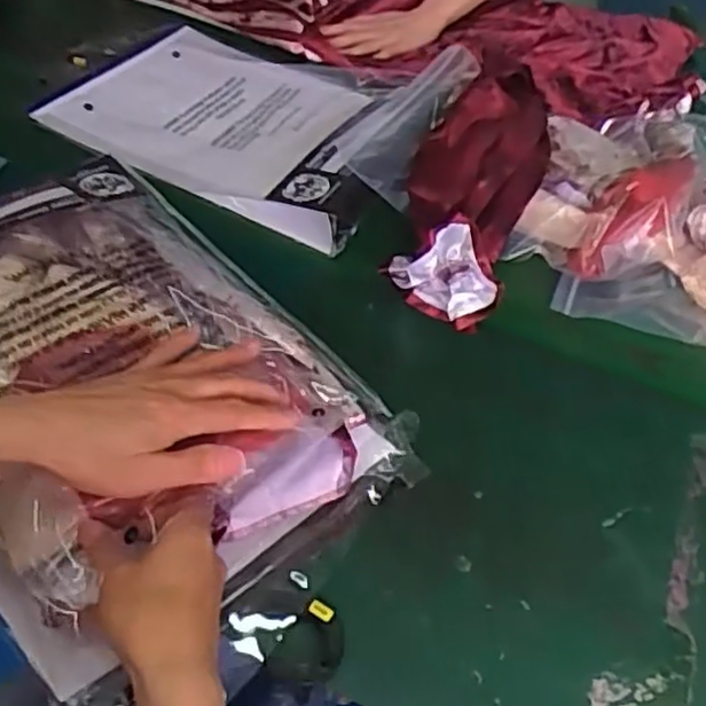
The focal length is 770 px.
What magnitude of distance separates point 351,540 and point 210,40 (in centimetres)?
75.7

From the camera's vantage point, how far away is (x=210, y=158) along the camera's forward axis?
85.9 centimetres

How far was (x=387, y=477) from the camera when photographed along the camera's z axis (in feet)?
1.924

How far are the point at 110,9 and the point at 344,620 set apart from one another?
96.8cm

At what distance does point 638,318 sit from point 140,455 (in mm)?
497

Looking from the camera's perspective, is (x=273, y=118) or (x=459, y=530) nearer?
(x=459, y=530)

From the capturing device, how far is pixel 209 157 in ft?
2.817

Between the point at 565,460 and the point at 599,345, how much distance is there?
144 millimetres

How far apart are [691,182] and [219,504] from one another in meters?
0.587

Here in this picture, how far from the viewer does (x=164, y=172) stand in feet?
2.722

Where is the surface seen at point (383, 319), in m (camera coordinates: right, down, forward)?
(0.029, -0.032, 0.733)

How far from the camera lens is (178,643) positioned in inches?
15.55

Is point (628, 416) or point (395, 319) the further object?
point (395, 319)

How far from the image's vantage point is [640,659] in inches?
20.59

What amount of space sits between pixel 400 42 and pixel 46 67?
0.478 metres

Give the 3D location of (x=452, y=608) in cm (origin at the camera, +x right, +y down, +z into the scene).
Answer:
(6.9, 17.7, 53.7)

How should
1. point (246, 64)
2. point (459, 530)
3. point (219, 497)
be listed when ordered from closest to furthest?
point (219, 497), point (459, 530), point (246, 64)

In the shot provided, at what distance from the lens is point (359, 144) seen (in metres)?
0.787

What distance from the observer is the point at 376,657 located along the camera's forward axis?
1.641 feet

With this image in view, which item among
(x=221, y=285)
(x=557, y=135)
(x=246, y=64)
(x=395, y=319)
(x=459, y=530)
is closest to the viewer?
(x=459, y=530)

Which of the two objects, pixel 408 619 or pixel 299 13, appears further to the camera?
pixel 299 13

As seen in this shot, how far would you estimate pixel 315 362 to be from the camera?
1.962 feet

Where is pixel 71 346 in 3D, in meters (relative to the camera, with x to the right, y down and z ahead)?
(-0.201, -0.005, 0.549)
